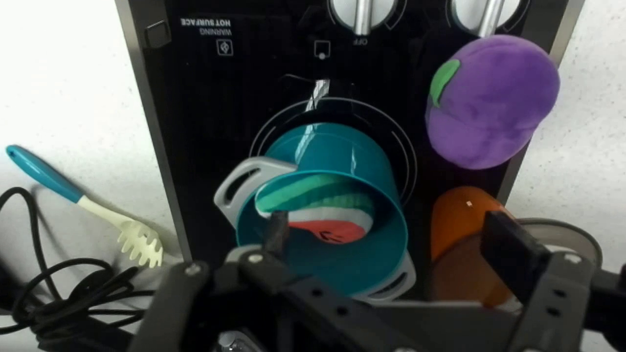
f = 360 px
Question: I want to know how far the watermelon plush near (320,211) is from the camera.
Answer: 8.4 in.

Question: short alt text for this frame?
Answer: Toy food and cookware on a stovetop

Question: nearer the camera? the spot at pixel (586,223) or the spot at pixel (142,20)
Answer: The spot at pixel (142,20).

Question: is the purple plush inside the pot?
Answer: No, it's outside the pot, near the stove knobs.

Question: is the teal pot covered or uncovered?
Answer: Uncovered

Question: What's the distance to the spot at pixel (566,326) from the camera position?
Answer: 3.1 in.

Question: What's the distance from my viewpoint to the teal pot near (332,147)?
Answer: 9.2 in.

